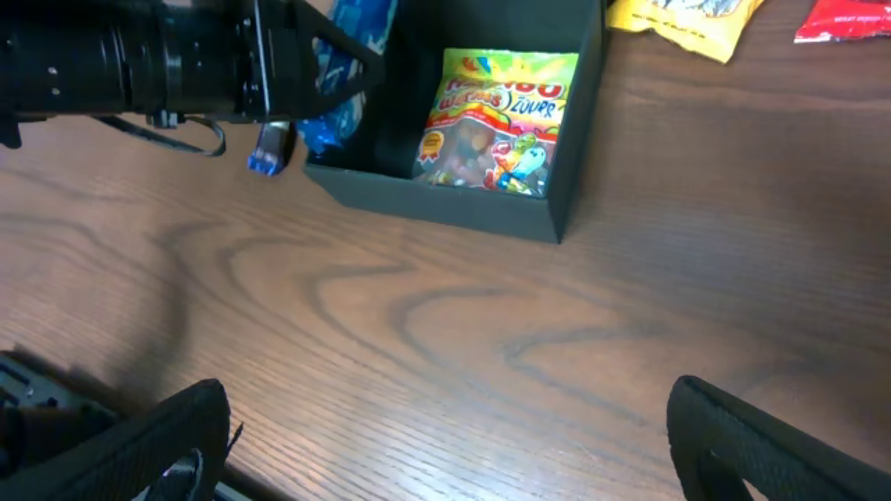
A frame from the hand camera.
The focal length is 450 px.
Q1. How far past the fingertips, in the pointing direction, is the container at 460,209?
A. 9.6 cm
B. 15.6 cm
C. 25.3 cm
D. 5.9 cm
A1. C

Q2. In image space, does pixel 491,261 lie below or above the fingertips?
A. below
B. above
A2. B

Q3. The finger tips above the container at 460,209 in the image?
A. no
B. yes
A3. A

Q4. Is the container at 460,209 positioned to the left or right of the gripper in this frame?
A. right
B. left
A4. A

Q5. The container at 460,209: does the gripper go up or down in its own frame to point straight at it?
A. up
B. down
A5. B

